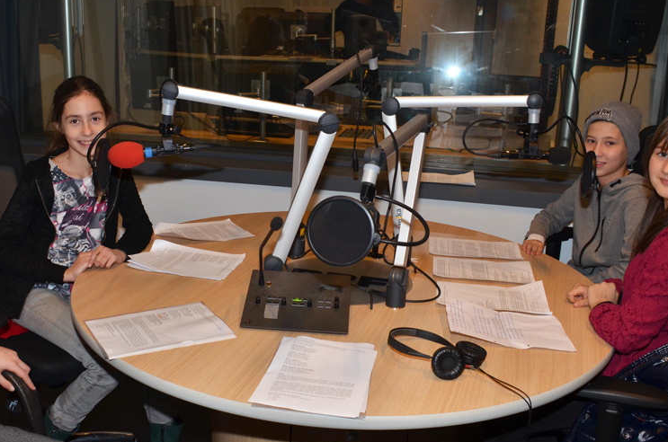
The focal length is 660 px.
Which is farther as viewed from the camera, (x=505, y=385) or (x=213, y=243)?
(x=213, y=243)

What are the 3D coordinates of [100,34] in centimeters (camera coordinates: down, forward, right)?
(-90, 314, -112)

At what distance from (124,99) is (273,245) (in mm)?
1566

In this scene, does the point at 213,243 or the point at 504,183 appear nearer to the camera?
the point at 213,243

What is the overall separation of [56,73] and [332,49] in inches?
53.5

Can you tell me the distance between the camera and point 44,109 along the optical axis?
3186 millimetres

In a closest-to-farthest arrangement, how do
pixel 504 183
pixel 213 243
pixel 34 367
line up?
pixel 34 367, pixel 213 243, pixel 504 183

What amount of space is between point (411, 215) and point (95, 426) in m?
1.39

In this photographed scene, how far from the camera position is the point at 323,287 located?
155 cm

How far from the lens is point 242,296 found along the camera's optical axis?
62.2 inches

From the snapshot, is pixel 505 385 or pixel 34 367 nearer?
pixel 505 385

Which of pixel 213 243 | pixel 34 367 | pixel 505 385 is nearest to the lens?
pixel 505 385

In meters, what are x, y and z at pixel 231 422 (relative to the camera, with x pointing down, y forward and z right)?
(0.50, 1.59, -0.25)

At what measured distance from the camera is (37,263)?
5.95ft

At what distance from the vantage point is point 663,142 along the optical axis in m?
1.71

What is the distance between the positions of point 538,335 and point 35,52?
9.05 ft

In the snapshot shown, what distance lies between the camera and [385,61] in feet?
9.88

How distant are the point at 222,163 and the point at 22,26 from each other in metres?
1.20

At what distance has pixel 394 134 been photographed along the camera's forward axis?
4.65 feet

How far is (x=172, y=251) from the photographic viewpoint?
6.17ft

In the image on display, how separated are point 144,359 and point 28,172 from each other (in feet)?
3.16

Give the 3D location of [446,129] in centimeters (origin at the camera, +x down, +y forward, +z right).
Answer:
(-41, 306, 50)

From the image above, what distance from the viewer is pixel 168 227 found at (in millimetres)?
2068
